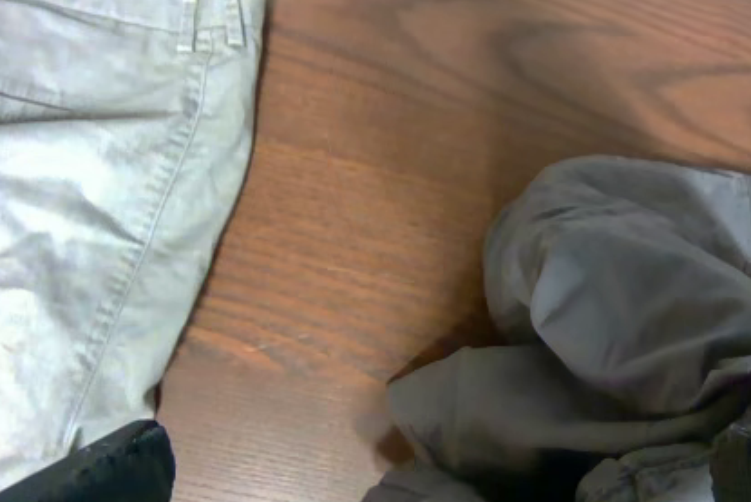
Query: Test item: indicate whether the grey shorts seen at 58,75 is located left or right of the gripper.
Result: left
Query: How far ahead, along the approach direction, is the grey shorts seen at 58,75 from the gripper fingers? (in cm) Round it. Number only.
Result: 29
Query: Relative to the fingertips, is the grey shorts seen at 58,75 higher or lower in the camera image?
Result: higher
